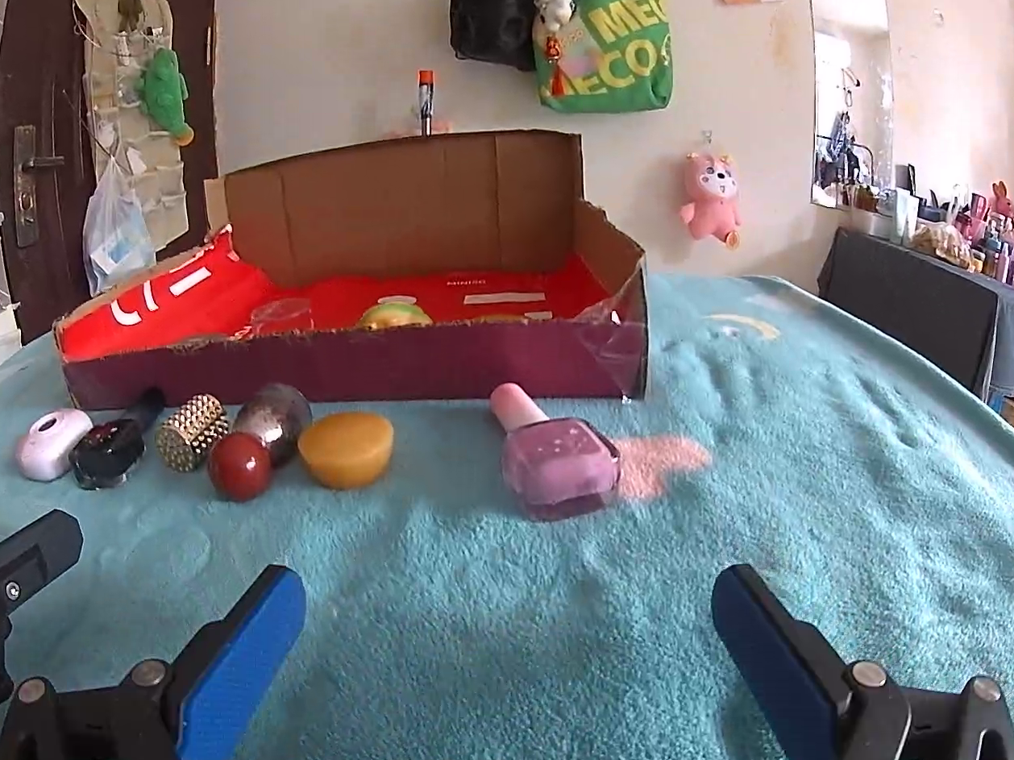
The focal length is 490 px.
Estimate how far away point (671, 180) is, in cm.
113.1
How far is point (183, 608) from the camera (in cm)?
12.2
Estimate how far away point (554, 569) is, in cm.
14.2
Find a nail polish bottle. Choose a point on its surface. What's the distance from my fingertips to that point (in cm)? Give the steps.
Where the fingertips would meet: at (510, 563), depth ≈ 12.9 cm
Nail polish bottle: at (561, 470), depth ≈ 16.0 cm
Forward = object depth − fingertip depth = 16.0 − 12.9 = 3.1 cm
Right of the fingertips ≈ 1.7 cm
Down from the fingertips ≈ -2.3 cm
Total distance = √(forward² + right² + down²) = √(3.1² + 1.7² + (-2.3)²) = 4.2 cm
